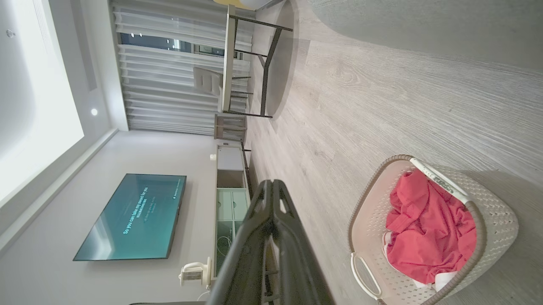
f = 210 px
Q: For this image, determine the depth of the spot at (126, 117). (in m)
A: 3.979 metres.
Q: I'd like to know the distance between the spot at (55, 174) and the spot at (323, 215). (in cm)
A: Close to 354.4 centimetres.
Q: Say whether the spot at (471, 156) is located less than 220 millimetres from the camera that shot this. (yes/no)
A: No
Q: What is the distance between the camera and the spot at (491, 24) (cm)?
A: Roughly 17.8 centimetres from the viewpoint.
